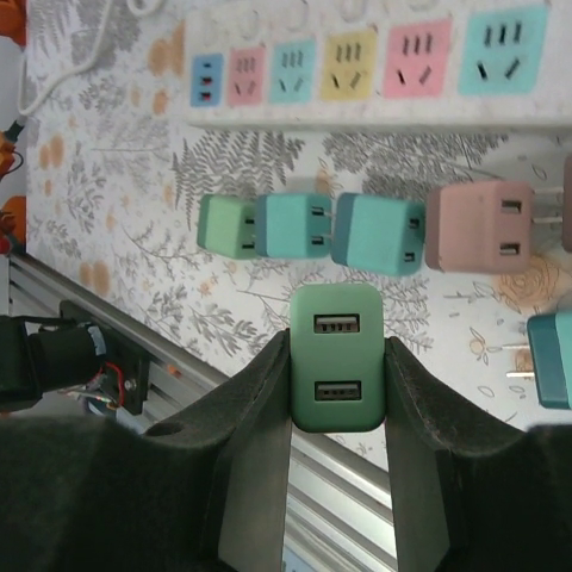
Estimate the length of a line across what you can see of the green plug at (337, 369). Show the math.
Physical size ≈ 3.9 cm
Opposite edges: (337, 284), (337, 431)
Size in pixels = 431 - 284 = 147 px
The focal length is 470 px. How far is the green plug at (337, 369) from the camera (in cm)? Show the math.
Distance from the camera = focal length × physical size / size in pixels = 470 × 3.9 / 147 = 12.5 cm
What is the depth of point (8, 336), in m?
0.429
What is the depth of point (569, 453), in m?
0.033
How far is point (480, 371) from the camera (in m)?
0.245
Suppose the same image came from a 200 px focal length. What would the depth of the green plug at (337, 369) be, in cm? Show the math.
Distance from the camera = focal length × physical size / size in pixels = 200 × 3.9 / 147 = 5.3 cm
